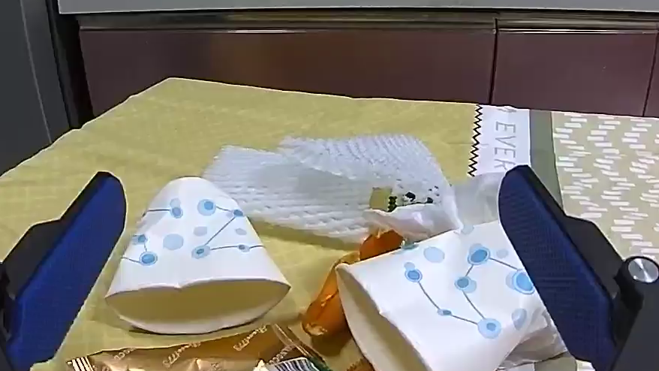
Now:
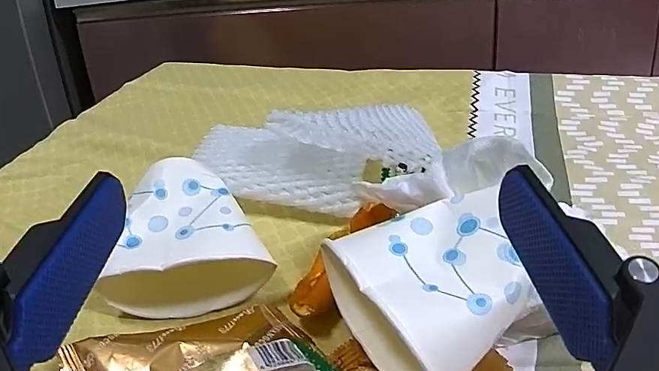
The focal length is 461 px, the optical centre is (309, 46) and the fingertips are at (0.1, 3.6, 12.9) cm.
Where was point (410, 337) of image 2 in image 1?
[426, 358]
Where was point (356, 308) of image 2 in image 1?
[368, 330]
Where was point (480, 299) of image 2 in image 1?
[490, 324]
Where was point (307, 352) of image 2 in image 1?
[323, 370]
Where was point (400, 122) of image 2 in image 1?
[407, 153]
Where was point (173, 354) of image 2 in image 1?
[188, 370]
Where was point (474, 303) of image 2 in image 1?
[485, 327]
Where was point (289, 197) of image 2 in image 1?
[299, 221]
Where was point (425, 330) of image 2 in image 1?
[439, 351]
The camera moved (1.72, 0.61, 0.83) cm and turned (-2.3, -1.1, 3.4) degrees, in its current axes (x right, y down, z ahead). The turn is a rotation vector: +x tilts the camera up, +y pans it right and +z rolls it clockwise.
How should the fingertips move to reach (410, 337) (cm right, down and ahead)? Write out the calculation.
Same point in image 1: (426, 358)
Lens distortion: too large to triangulate
Depth by eye ≈ 12.4 cm
Right of the camera ≈ 3.3 cm
Down from the camera ≈ 9.3 cm
Offset = (right, down, depth) − fingertips = (3.3, 9.3, 12.4) − (0.1, 3.6, 12.9) = (3.2, 5.7, -0.5) cm
Between the fingers? no
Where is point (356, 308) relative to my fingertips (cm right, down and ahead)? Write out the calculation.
Same point in image 1: (368, 330)
Lens distortion: too large to triangulate
Depth by eye ≈ 17.6 cm
Right of the camera ≈ 2.0 cm
Down from the camera ≈ 11.3 cm
Offset = (right, down, depth) − fingertips = (2.0, 11.3, 17.6) − (0.1, 3.6, 12.9) = (1.9, 7.7, 4.7) cm
Between the fingers? no
